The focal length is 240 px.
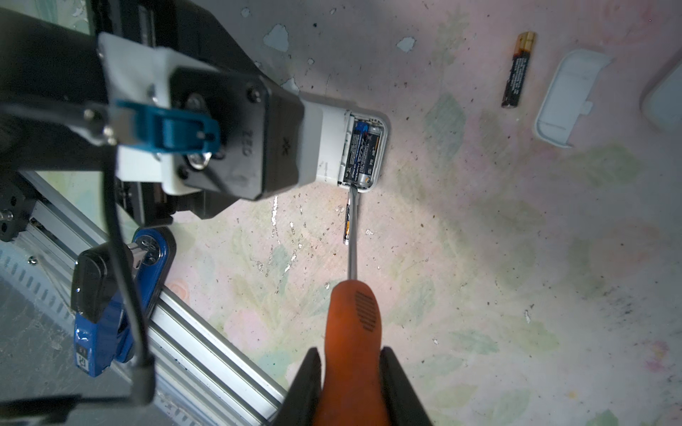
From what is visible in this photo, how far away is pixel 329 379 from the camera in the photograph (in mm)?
74

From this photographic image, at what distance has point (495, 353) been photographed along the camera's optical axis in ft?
0.710

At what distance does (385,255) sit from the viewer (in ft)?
0.699

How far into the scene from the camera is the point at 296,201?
0.704ft

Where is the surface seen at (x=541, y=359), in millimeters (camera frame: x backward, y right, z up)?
(-212, 172, -112)

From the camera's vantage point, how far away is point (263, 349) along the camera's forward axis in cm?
25.1

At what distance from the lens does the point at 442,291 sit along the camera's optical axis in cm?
21.2

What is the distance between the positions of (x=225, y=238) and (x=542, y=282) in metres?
0.283

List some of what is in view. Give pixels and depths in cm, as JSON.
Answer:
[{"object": "white cover", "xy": [568, 97], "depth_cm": 17.0}, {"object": "screwdriver", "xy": [352, 324], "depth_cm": 8.5}]

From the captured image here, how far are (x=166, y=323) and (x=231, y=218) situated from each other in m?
0.144

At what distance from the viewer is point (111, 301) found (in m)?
0.212

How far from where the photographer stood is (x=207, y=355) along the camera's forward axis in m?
0.264

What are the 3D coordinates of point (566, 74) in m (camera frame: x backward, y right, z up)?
(-0.167, 0.152, 0.097)

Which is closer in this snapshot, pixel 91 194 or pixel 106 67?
pixel 106 67

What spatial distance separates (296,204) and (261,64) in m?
0.110

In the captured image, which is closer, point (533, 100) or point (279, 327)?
point (533, 100)

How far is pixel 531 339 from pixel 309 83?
0.907ft

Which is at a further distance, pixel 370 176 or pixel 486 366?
pixel 486 366
